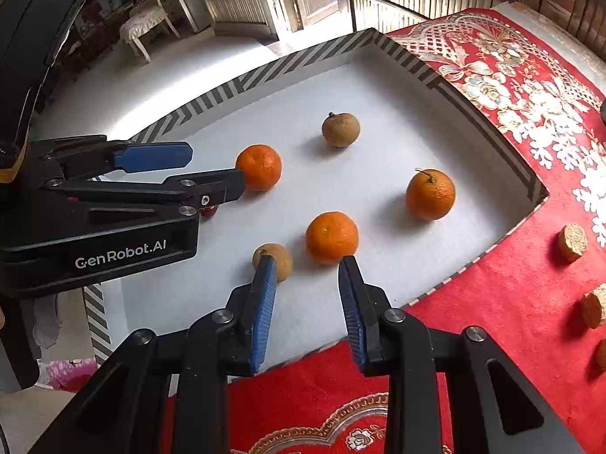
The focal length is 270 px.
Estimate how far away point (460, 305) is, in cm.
13.9
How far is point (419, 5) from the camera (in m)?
0.636
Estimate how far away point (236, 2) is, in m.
1.620
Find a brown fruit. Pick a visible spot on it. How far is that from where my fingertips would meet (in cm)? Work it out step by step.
Where the fingertips would meet: pixel (304, 271), depth ≈ 12.9 cm
Brown fruit: pixel (340, 128), depth ≈ 19.1 cm
Forward = object depth - fingertip depth = 19.1 - 12.9 = 6.2 cm
Right of the fingertips ≈ 2.7 cm
Down from the fingertips ≈ -8.5 cm
Total distance = √(forward² + right² + down²) = √(6.2² + 2.7² + (-8.5)²) = 10.9 cm
